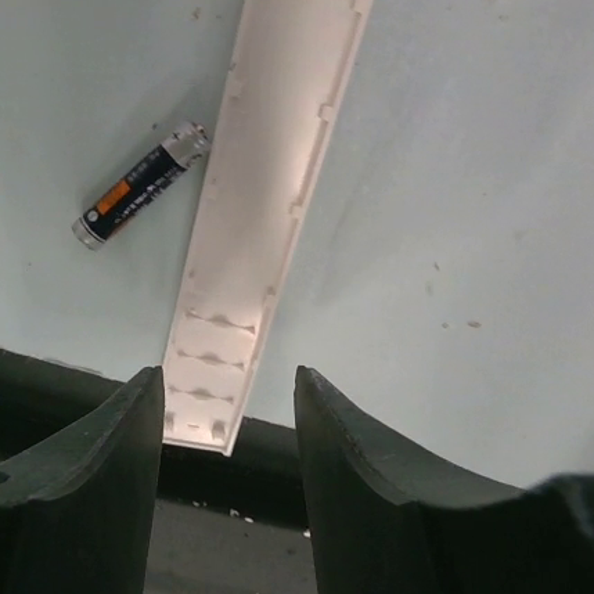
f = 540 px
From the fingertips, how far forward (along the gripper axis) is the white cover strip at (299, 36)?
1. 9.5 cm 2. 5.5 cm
2.
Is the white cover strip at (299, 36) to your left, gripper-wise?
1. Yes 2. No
2.
